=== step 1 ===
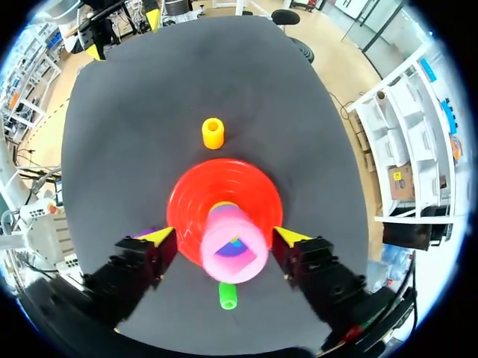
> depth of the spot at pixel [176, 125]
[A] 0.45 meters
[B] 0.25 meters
B
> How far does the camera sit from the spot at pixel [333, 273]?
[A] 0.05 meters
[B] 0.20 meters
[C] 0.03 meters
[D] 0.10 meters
A
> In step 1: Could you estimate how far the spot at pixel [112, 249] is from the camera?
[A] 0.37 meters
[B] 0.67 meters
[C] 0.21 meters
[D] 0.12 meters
C
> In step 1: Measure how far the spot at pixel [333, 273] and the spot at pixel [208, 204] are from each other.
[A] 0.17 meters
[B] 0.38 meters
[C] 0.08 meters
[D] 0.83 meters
A
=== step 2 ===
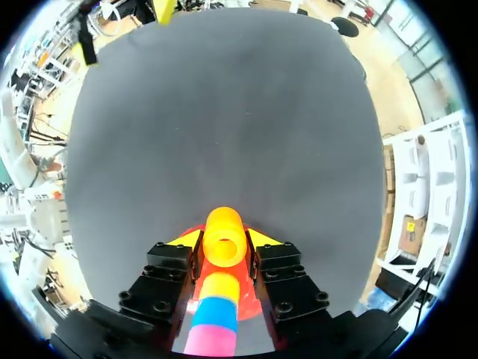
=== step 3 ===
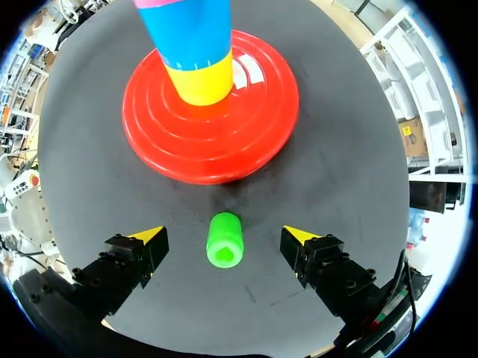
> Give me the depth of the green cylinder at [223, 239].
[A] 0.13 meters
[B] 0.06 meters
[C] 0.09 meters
C
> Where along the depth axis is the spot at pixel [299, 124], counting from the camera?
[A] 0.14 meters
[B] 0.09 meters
A
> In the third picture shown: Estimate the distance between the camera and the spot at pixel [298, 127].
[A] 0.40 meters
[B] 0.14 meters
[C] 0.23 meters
B
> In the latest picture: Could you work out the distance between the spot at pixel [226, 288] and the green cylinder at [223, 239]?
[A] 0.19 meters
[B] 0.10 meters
B
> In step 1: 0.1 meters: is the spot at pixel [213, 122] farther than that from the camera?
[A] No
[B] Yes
B
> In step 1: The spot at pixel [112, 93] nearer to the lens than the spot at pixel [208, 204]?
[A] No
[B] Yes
A
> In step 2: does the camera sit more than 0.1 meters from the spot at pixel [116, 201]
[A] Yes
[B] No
A
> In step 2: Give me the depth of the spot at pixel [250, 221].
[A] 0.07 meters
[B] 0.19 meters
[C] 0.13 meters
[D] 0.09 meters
B
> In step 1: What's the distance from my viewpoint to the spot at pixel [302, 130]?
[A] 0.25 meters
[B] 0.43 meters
A
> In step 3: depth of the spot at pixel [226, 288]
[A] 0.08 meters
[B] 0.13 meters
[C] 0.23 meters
B
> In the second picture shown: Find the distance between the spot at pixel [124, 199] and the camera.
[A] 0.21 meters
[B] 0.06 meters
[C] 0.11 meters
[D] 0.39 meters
A
